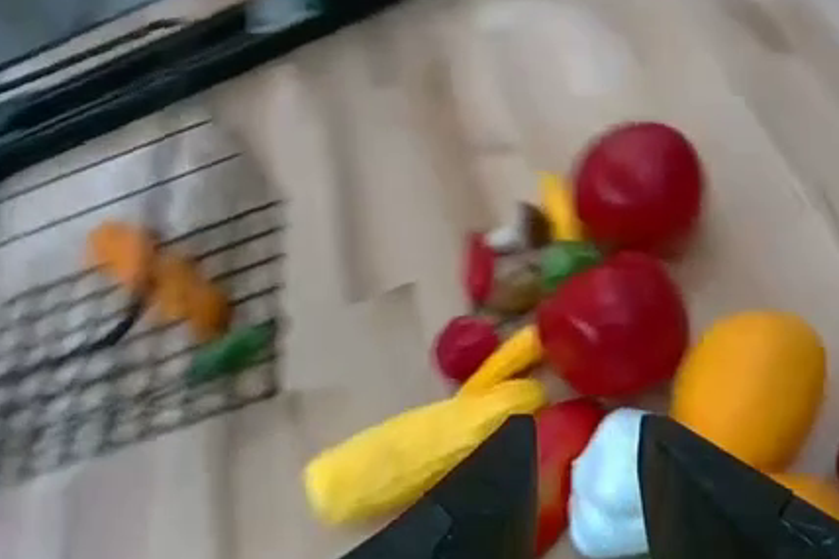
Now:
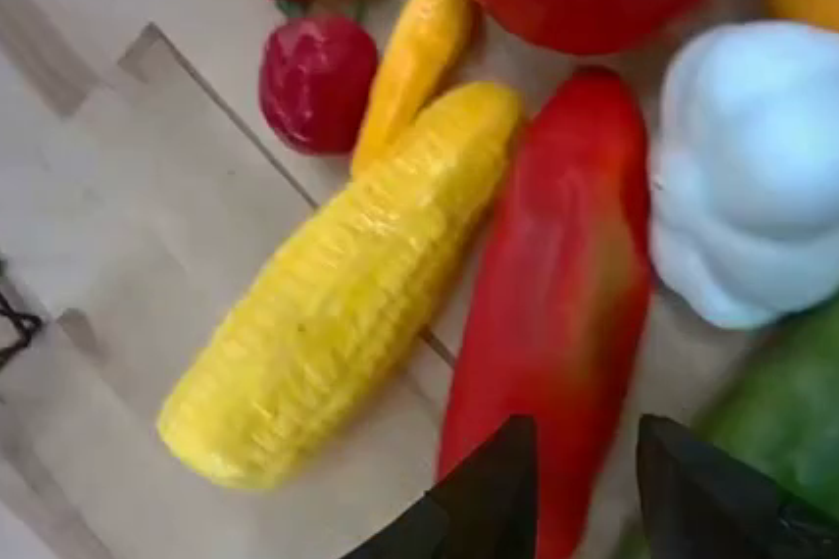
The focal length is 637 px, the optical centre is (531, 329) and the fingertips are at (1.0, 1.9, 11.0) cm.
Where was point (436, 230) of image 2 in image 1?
[473, 438]
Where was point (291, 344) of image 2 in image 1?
[382, 458]
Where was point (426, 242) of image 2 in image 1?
[466, 442]
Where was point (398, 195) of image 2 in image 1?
[466, 416]
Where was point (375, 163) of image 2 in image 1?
[467, 395]
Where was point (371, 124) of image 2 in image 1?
[478, 375]
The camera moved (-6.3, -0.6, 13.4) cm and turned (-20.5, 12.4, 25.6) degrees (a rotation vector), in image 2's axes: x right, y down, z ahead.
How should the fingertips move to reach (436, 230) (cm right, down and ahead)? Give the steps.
Match in image 1: (473, 438)
Lens distortion: small
Without the rotation = (473, 438) rotated by (20.5, -12.4, -25.6) degrees = (337, 261)
Shift in x = 337 - 436 = -99 px
Pixels from centre = 337 - 531 = -194 px
Depth = (focal length × move right - pixels from centre × move ahead) / shift = (637 × (-6.3) - (-194) × 13.4) / (-99) = (-4013.1 - (-2599.6)) / (-99) = -1413.5 / (-99) = 14.3 cm
Right of the camera = (x - centre x) × depth / focal length = (436 - 531) × 14.3 / 637 = -2.1 cm
Down from the camera = (y - centre y) × depth / focal length = (230 - 329) × 14.3 / 637 = -2.2 cm
Offset = (right, down, depth) - fingertips = (-2.1, -2.2, 14.3) - (1.0, 1.9, 11.0) = (-3.1, -4.1, 3.3) cm
Is that point where the fingertips would close? no
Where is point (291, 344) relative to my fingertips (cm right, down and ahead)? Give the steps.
Match in image 1: (382, 458)
Lens distortion: small, but the parallax is too slight for a reliable depth
Estimated depth ≈ 14.5 cm
Right of the camera = (x - centre x) × depth / focal length = (291 - 531) × 14.5 / 637 = -5.5 cm
Down from the camera = (y - centre y) × depth / focal length = (344 - 329) × 14.5 / 637 = 0.3 cm
Offset = (right, down, depth) - fingertips = (-5.5, 0.3, 14.5) - (1.0, 1.9, 11.0) = (-6.5, -1.6, 3.5) cm
Is that point where the fingertips would close? no
